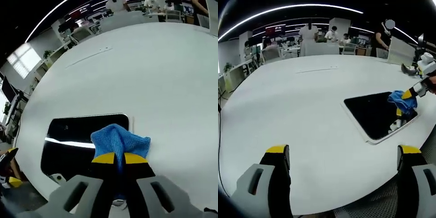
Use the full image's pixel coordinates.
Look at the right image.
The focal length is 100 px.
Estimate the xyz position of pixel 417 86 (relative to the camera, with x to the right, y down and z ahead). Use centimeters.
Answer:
(27.6, -7.6, 19.4)

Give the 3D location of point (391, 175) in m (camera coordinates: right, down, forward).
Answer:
(0.121, 0.135, 0.122)

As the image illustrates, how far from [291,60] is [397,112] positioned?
1.16m

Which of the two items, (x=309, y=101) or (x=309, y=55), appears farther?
(x=309, y=55)

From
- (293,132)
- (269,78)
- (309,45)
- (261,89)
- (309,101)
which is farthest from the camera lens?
(309,45)

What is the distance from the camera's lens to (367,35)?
10.384 ft

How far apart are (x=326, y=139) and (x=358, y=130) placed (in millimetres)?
80

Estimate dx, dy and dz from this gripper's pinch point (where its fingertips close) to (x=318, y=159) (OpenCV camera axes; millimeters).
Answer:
(-38, 48, 53)

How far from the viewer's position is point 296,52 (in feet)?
8.80

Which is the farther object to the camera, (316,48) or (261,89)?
(316,48)

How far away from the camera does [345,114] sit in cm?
26.7

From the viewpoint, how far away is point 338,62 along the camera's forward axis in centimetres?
75.6

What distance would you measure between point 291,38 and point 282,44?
0.40 meters

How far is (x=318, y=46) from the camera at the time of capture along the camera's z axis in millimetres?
1076

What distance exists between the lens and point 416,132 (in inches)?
7.30

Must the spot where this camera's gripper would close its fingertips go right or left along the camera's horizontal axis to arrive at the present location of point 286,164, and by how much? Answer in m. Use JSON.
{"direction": "left", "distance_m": 0.061}

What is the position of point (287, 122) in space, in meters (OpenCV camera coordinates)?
(-0.113, 0.037, 0.256)

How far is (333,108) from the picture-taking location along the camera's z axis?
0.29m

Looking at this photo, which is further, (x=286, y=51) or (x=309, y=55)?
(x=286, y=51)

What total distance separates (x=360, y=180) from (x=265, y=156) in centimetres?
15.9

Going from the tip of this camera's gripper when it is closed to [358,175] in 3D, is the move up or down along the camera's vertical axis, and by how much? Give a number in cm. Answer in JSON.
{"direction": "down", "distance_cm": 7.3}

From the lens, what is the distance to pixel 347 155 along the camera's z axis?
6.96 inches

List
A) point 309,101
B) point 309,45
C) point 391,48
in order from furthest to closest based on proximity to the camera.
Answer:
point 309,45
point 391,48
point 309,101

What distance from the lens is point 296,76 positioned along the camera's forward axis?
1.707ft

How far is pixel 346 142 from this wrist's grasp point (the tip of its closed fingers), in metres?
0.08

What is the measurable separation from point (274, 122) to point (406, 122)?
401mm

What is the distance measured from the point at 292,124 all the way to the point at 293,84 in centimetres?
25.5
